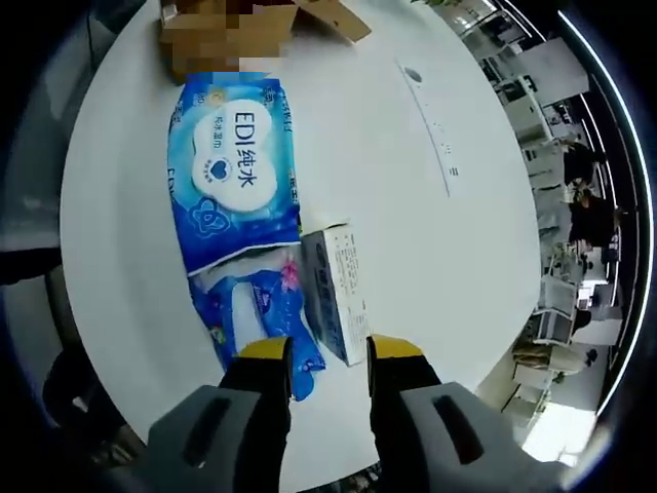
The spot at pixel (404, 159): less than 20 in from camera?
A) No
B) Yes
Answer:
B
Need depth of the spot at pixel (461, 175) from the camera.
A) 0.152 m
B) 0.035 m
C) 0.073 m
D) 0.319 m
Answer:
D
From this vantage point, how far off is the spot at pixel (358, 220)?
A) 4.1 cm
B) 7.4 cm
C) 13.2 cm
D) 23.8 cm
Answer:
D
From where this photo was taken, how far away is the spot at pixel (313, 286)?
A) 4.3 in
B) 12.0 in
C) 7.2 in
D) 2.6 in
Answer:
C
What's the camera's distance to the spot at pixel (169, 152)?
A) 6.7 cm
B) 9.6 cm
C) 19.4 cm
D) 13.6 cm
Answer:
D
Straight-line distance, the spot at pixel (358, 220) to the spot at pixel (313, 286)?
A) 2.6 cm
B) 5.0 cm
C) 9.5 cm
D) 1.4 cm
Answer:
C
